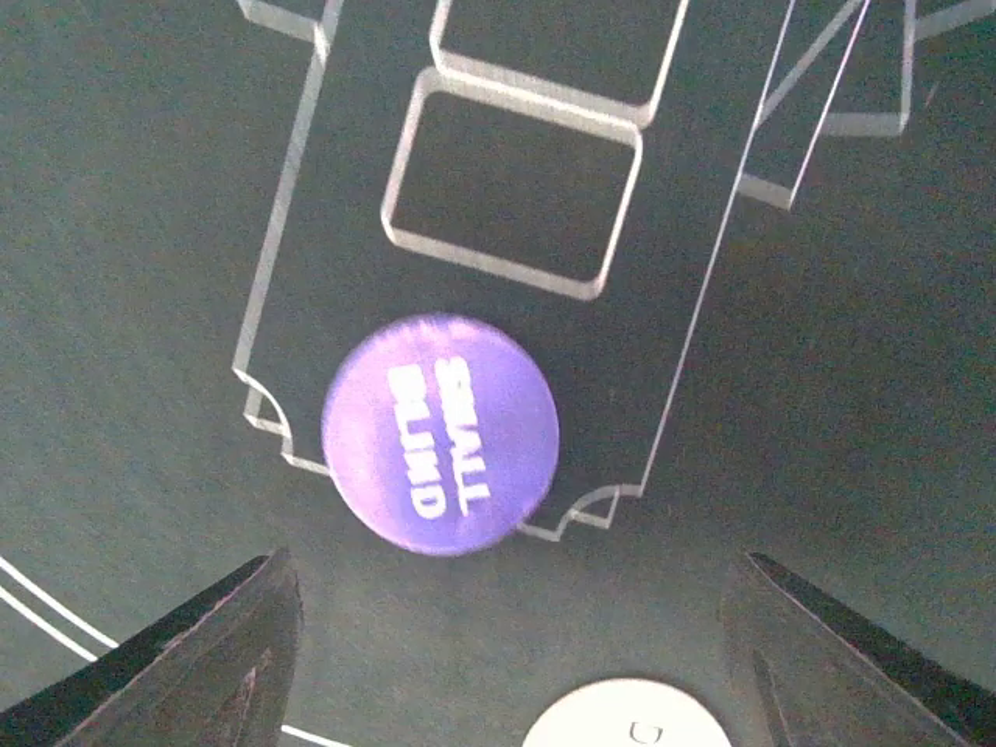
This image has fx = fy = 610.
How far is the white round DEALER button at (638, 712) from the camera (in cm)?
12.8
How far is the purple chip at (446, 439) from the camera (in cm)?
12.1
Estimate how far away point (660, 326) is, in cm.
12.3
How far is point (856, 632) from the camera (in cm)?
6.5
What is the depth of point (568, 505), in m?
0.126
